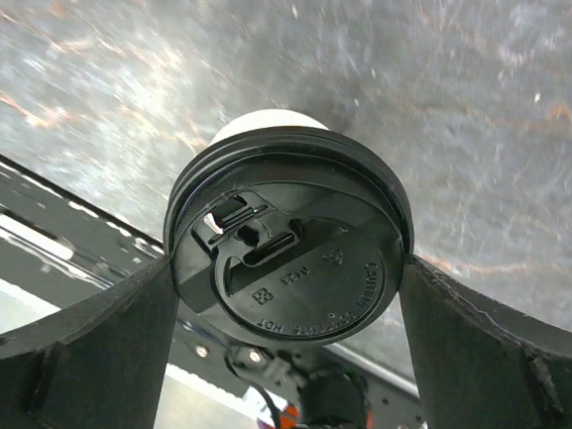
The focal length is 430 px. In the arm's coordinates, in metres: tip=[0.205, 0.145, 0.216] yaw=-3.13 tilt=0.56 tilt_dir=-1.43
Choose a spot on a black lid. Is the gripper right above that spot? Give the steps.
Black lid: pixel (287, 226)
Spot straight below the gripper: (288, 263)
Gap right in the picture: about 0.001 m
Gap up in the picture: about 0.019 m
Picture right, in the arm's axes = (cos(yaw), sin(yaw)) = (cos(-3.13), sin(-3.13)) = (-1.000, -0.012)
Picture up, in the arm's axes = (-sin(yaw), cos(yaw)) = (0.012, -1.000)
Move = gap right * picture right + gap up * picture up = 0.001 * (-1.000, -0.012) + 0.019 * (0.012, -1.000) = (-0.001, -0.019) m
Goal = tip + move = (0.205, 0.145) + (-0.001, -0.019) = (0.204, 0.126) m
Length of the move = sqrt((-0.001)^2 + (-0.019)^2) = 0.019 m
Lined up (within 0.02 m)? 0.019 < 0.02, so yes
